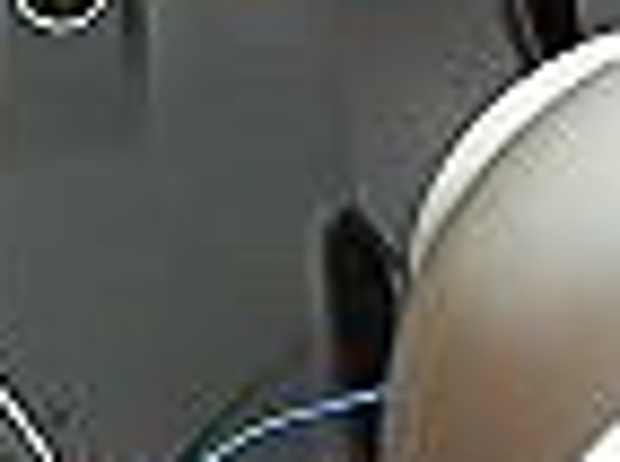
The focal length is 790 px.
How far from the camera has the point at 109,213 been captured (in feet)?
1.413

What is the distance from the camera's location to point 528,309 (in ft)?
0.347

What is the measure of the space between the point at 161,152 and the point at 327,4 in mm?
147

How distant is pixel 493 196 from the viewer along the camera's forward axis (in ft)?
0.415

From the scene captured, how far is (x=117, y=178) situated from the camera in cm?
43.4

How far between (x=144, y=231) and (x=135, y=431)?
0.106 metres

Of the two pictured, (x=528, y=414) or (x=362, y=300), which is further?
(x=362, y=300)

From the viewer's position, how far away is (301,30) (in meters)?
0.482

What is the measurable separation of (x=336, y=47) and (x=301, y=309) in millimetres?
167

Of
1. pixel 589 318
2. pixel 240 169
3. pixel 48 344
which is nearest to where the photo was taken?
pixel 589 318

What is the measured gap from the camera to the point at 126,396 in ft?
1.378

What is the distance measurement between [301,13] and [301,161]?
0.096m

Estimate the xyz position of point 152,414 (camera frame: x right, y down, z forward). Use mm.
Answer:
(-83, 96, 421)

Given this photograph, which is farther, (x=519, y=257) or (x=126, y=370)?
(x=126, y=370)

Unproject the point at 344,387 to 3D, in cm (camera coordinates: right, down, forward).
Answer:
(1.9, 8.7, 45.0)

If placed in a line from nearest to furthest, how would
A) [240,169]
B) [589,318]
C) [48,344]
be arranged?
[589,318], [48,344], [240,169]

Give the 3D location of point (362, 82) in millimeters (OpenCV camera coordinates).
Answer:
(33, -95, 504)

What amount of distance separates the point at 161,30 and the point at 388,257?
7.44 inches

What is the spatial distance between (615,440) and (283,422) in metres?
0.348

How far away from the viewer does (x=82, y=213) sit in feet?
1.399

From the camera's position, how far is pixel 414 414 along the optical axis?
121 mm

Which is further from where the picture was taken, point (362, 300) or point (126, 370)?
point (362, 300)

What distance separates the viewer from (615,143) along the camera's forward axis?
0.112 m
